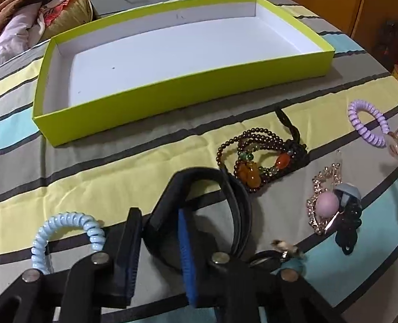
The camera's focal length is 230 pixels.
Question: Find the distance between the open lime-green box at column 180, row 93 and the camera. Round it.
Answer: 16cm

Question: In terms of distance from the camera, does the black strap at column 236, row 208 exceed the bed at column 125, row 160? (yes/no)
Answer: no

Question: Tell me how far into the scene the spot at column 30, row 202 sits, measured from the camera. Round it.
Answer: 13cm

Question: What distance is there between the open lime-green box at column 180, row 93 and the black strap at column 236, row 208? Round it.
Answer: 9cm

